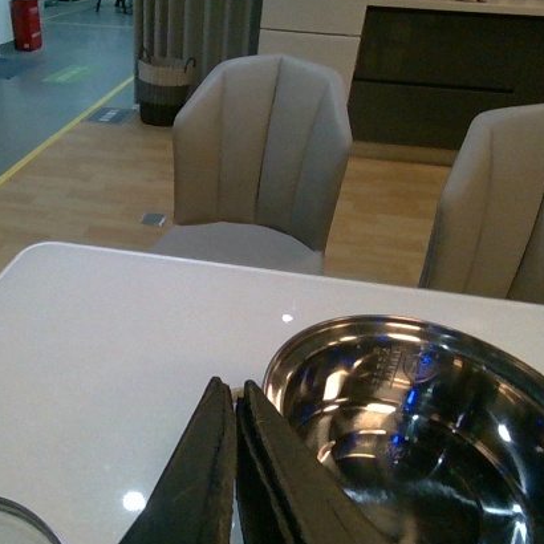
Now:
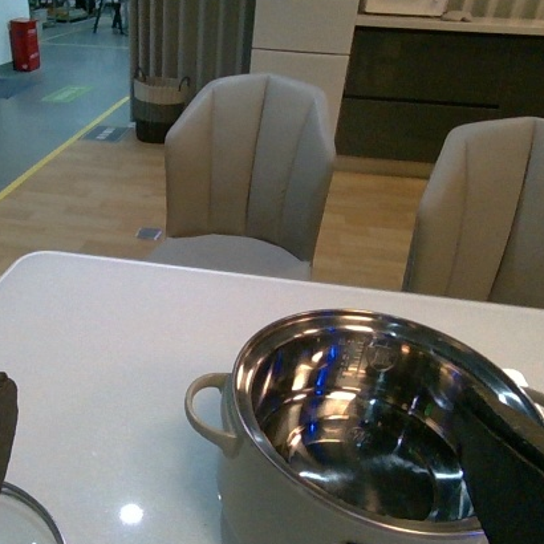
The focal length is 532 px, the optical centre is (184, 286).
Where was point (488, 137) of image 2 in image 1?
[515, 124]
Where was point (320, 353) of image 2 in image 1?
[358, 362]
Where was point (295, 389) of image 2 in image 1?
[326, 399]
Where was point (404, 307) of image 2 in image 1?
[432, 307]
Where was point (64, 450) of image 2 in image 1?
[73, 463]
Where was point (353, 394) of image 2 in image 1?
[391, 407]
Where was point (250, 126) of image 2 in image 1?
[262, 110]
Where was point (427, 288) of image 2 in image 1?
[447, 283]
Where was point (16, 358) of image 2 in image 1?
[22, 359]
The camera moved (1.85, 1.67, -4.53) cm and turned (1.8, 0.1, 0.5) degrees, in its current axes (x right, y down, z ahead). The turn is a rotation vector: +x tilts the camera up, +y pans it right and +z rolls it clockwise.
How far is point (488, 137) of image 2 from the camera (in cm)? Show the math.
Same point in image 1: (515, 124)
Lens distortion: small
With the camera's turn undone = (515, 124) rotated by (-1.8, -0.1, -0.5) degrees = (509, 139)
Parallax in x = 509 − 488 = 21 px
Pixels from centre = 509 − 184 = 325 px
Depth = (focal length × move right − pixels from centre × move ahead) / parallax = (532 × 1.85 − 325 × (-4.53)) / 21 = (984.2 − (-1472.25)) / 21 = 2456.45 / 21 = 117.0 cm
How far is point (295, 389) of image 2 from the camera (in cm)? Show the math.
Same point in image 1: (326, 399)
Lens distortion: small
With the camera's turn undone = (326, 399) rotated by (-1.8, -0.1, -0.5) degrees = (327, 415)
Parallax in x = 327 − 295 = 32 px
Pixels from centre = 327 − 184 = 143 px
Depth = (focal length × move right − pixels from centre × move ahead) / parallax = (532 × 1.85 − 143 × (-4.53)) / 32 = (984.2 − (-647.79)) / 32 = 1631.99 / 32 = 51.0 cm
